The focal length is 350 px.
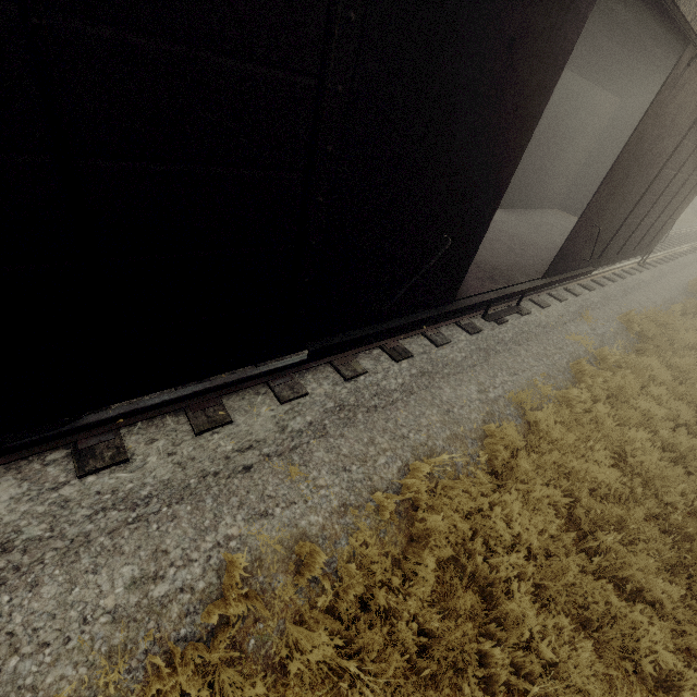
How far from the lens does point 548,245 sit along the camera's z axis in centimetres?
844

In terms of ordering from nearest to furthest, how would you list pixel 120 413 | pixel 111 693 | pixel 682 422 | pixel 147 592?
pixel 111 693, pixel 147 592, pixel 120 413, pixel 682 422

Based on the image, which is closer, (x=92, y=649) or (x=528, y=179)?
(x=92, y=649)

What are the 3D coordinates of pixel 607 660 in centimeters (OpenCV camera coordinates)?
(262, 316, 353)

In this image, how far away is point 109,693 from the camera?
243 centimetres

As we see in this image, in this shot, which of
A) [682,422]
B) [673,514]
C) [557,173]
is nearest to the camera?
[673,514]

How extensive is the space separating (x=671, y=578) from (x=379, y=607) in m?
3.73

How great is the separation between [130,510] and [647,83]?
14359mm

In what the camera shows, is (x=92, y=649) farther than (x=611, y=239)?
No

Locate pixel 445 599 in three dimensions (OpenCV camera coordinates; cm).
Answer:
(101, 260, 362)

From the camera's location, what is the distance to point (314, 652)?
9.04 feet

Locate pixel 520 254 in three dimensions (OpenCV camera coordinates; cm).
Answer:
(362, -199, 735)

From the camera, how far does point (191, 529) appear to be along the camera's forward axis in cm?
321

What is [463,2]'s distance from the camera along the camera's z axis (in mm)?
2273

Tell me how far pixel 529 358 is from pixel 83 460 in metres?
7.15

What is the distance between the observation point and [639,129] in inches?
198

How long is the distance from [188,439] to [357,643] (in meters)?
2.50

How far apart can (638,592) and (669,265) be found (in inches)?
681

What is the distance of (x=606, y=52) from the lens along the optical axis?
7.39m

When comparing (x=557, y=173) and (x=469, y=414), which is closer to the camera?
(x=469, y=414)

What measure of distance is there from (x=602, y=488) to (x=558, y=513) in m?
0.97

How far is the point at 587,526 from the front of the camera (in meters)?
4.56

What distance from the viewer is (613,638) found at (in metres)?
3.62
